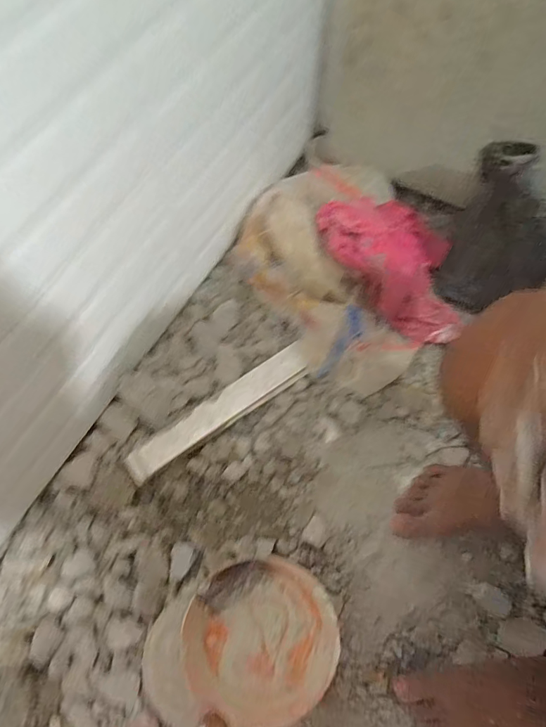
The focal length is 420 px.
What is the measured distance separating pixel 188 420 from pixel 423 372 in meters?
0.375

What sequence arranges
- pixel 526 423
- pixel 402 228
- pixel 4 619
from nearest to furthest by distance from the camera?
pixel 526 423, pixel 4 619, pixel 402 228

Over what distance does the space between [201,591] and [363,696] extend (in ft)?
0.807

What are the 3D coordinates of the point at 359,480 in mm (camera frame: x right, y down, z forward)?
(130, 176, 623)

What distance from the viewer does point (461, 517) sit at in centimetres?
58.5

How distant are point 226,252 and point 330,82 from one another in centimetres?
30.6

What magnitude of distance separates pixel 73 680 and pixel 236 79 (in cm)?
81.8

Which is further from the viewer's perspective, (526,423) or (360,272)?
(360,272)

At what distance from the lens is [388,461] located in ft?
2.059

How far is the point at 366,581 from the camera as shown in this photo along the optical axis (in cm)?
55.8

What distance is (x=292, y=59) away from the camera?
0.613 meters

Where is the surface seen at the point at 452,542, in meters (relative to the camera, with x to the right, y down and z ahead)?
(0.253, 0.253, 0.577)

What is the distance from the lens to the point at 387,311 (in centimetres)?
64.9

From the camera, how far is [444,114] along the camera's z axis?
65.0cm

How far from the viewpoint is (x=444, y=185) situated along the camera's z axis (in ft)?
2.377

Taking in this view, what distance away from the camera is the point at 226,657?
1.609 ft

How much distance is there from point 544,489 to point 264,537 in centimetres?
45.3

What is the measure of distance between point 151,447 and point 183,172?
0.404 m

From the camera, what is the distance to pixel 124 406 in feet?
2.143

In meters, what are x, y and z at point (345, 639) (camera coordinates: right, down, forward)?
(0.093, 0.351, 0.519)

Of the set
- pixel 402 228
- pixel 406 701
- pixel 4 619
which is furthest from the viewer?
pixel 402 228

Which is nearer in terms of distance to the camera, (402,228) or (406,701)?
(406,701)

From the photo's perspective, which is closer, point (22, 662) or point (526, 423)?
point (526, 423)
